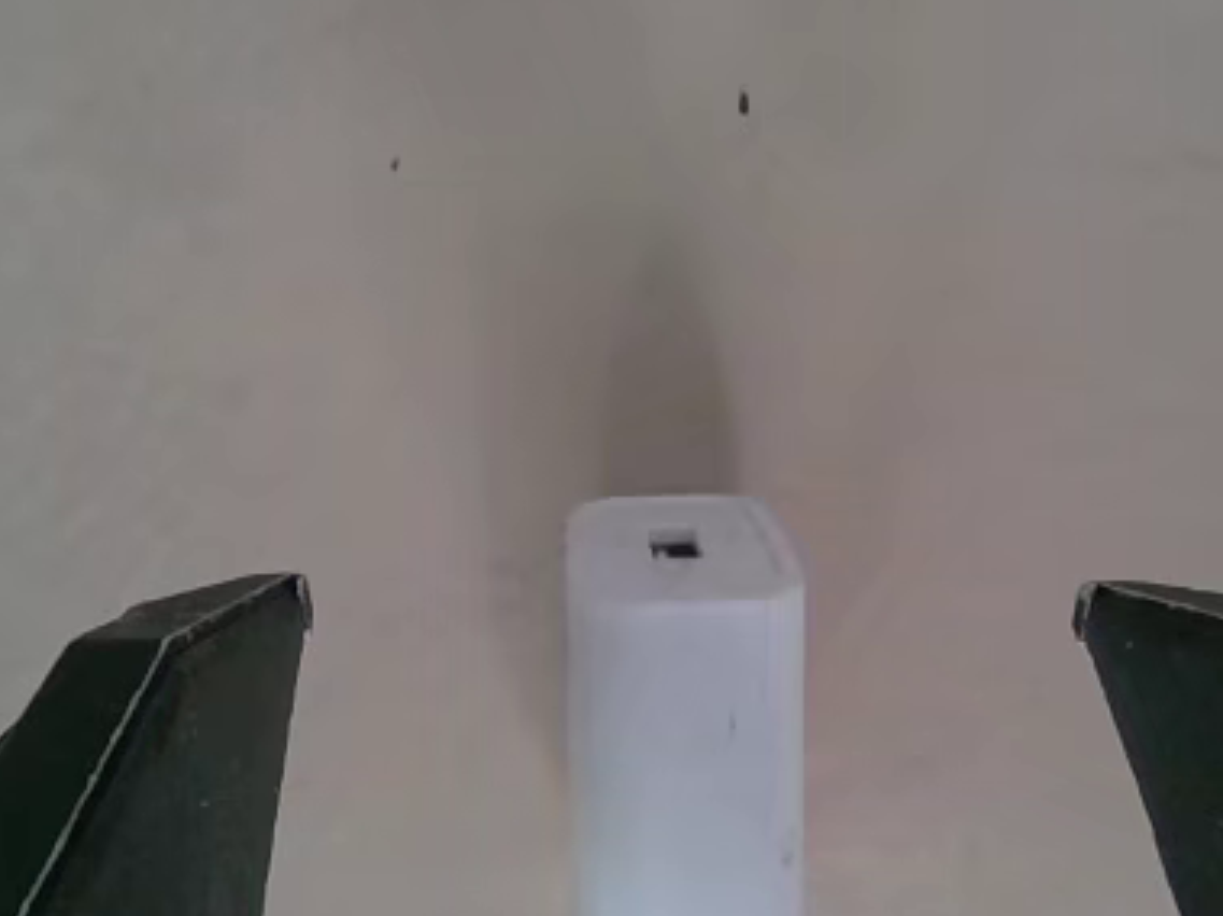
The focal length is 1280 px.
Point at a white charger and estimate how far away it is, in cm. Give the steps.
Pixel: (685, 585)
Endpoints: (572, 791), (801, 791)
Apparent size = 801 - 572 = 229 px
Actual size ~ 2.3 cm
Depth = focal length * actual size / apparent size = 1280 * 2.3 / 229 = 12.9 cm
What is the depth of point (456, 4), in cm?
13.4
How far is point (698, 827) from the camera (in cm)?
12.1
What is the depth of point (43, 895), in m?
0.061
